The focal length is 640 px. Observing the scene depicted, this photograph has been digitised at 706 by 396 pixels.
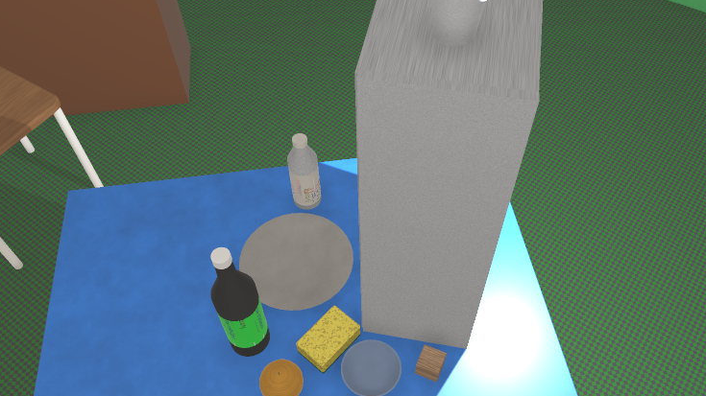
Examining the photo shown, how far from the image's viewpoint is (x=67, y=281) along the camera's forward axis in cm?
131.8

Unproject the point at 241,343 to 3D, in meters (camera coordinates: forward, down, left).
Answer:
(1.163, 0.265, 0.202)

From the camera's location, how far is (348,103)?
2.655 m

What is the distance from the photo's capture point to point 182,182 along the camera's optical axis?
146.6 cm

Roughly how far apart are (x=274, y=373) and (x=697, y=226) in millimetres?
1791

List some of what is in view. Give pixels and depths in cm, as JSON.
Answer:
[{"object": "cube", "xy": [430, 362], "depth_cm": 114.6}, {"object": "plate", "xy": [297, 261], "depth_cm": 132.8}, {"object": "sponge", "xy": [328, 338], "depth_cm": 118.5}, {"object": "bottle", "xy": [304, 174], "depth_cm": 131.3}]

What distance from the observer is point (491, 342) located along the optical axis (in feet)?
3.976

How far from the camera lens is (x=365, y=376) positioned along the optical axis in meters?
1.175

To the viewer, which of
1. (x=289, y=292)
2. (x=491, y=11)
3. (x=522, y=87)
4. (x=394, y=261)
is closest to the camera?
(x=522, y=87)

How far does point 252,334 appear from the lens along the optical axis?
1.143 meters

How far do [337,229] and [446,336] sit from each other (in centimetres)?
33.2

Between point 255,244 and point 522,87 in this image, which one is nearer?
point 522,87

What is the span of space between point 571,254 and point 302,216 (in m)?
1.194

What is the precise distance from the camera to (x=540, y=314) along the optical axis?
124.5 centimetres

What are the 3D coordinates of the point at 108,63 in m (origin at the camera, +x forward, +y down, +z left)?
(2.459, -0.511, 0.929)

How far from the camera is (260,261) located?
1327 mm

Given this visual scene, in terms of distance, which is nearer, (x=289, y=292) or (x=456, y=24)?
(x=456, y=24)

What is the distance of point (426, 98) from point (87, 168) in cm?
186.7
